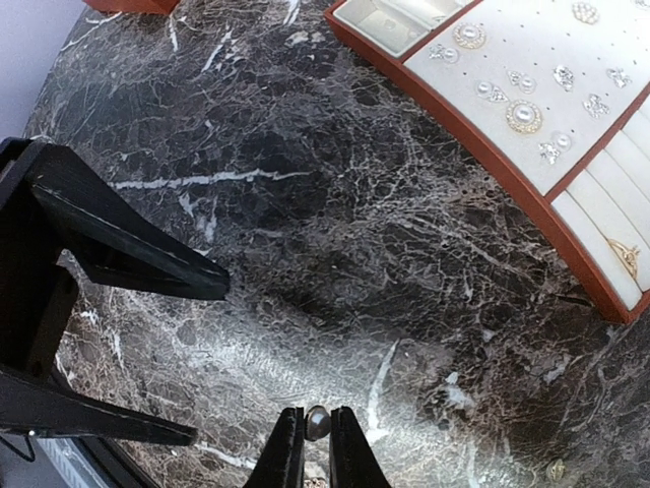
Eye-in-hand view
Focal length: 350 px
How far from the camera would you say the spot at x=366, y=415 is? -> approximately 15.2 cm
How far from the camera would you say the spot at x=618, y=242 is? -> approximately 10.1 cm
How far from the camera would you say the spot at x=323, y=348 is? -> approximately 16.6 cm
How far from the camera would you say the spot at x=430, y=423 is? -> approximately 14.0 cm
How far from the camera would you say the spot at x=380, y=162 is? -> approximately 16.7 cm
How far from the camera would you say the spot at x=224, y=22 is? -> approximately 23.2 cm
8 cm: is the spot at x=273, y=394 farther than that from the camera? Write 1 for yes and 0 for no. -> 1
